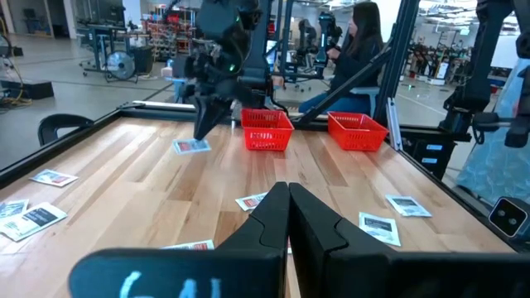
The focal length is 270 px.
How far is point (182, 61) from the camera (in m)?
0.41
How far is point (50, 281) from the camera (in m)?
0.27
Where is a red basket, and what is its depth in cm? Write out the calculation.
Pixel: (358, 132)
Edge pixels: (327, 130), (386, 134)
Apparent size = √((386 − 327)² + (134 − 130)²) = 59 px
Physical size ≈ 14.8 cm
Depth = focal length × physical size / apparent size = 270 × 14.8 / 59 = 67.7 cm
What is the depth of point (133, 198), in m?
0.41
